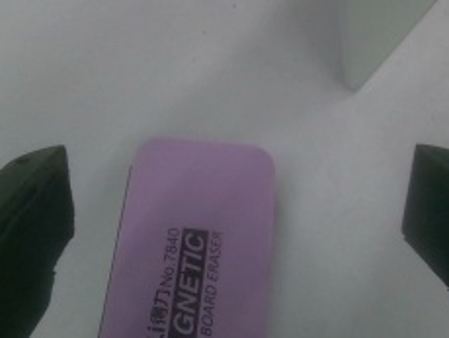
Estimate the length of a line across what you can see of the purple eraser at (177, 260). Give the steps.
Real span ≈ 5.0 cm
Edge pixels: (116, 255), (268, 268)
Apparent span = √((268 - 116)² + (268 - 255)²) = 153 px
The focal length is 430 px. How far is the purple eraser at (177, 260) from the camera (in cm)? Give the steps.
Distance = focal length · real span / apparent span = 430 · 5.0 / 153 = 14.1 cm
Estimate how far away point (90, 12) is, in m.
0.214
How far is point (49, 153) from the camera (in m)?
0.092
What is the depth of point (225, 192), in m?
0.147
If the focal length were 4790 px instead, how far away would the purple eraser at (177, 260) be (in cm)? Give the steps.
Distance = focal length · real span / apparent span = 4790 · 5.0 / 153 = 156.5 cm
